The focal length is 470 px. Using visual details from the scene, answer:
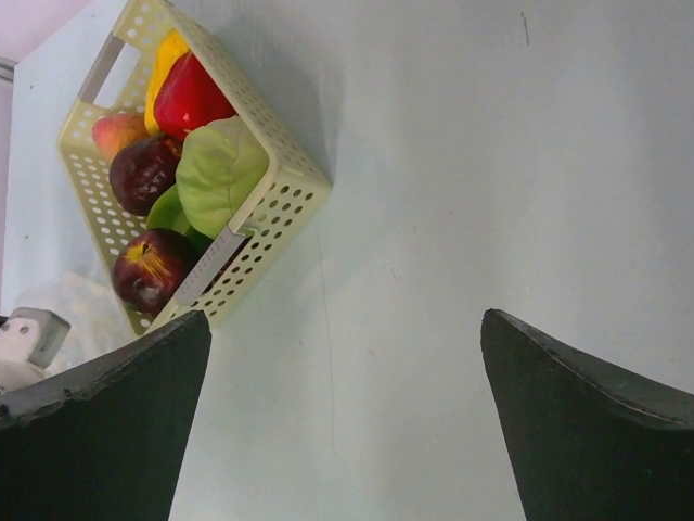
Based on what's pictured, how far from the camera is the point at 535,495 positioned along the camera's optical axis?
0.349 feet

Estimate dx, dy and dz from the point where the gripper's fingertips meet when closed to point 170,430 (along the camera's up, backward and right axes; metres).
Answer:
(-0.024, 0.035, -0.043)

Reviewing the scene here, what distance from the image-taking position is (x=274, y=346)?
1.362 feet

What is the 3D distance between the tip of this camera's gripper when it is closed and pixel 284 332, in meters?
0.270

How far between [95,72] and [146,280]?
25.5 cm

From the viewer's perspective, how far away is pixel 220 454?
44.1 cm

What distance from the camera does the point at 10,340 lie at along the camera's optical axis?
0.349 metres

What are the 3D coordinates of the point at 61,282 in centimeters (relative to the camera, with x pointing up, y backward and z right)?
(-3.2, -65.5, -40.5)

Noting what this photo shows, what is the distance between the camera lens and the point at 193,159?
1.141 feet

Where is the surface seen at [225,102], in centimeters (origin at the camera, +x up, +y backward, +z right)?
(14.7, -43.5, -11.4)

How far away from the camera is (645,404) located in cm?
7.2

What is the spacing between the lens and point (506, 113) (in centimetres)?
31.8

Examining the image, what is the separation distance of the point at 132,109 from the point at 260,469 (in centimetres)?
41.3

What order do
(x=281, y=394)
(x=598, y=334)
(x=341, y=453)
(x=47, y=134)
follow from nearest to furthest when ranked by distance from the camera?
1. (x=598, y=334)
2. (x=341, y=453)
3. (x=281, y=394)
4. (x=47, y=134)

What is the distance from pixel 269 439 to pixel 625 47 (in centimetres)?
39.3

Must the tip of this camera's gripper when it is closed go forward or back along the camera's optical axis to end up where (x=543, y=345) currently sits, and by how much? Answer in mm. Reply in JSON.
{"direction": "back", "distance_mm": 43}

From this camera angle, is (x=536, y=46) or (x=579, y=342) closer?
(x=579, y=342)

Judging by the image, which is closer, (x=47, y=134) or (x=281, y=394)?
(x=281, y=394)

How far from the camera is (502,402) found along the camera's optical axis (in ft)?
0.423

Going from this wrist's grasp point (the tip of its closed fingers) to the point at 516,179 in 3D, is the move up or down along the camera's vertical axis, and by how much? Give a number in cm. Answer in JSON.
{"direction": "up", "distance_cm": 7.1}

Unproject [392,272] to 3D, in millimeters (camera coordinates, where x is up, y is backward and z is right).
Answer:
(-10, -356, 34)

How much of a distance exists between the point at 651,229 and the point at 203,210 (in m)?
0.293

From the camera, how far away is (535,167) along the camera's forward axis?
11.96 inches

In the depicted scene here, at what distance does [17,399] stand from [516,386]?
0.106 metres

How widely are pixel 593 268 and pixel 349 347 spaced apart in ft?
0.604

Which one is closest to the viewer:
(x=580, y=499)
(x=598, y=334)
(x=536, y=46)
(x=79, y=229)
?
(x=580, y=499)
